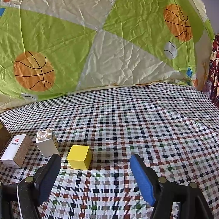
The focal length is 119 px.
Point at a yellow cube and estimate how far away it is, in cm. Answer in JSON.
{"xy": [79, 160], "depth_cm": 15.7}
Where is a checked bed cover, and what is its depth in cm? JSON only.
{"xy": [151, 146], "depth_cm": 18.2}
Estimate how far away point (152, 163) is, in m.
0.156
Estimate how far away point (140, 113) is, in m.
0.261
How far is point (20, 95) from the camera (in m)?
0.390
